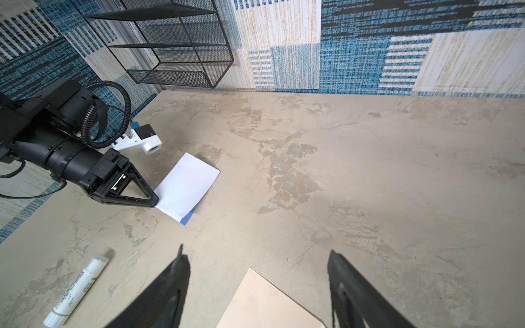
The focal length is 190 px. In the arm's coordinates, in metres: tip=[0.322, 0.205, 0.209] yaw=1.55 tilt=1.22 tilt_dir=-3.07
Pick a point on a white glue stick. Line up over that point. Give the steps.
White glue stick: at (57, 317)
Going straight down, the gripper lands at: (292, 311)
Gap right in the image ≈ -0.351 m
Gap up in the image ≈ 0.001 m
Image right, in the arm's axes = (cos(yaw), sin(yaw)) = (cos(1.55), sin(1.55)) = (0.021, 1.000)
Image up, in the arm's axes = (-sin(yaw), cos(yaw)) = (-1.000, 0.021)
Move = gap right · image right + gap up · image up = -0.351 · (0.021, 1.000) + 0.001 · (-1.000, 0.021) = (-0.008, -0.351) m
Target = tip + move = (0.322, 0.205) + (-0.008, -0.351) = (0.314, -0.146) m
Length of the move = √((-0.008)² + (-0.351)²) = 0.351 m
Lined up before the move (within 0.02 m)? 0.351 ≥ 0.02, so no
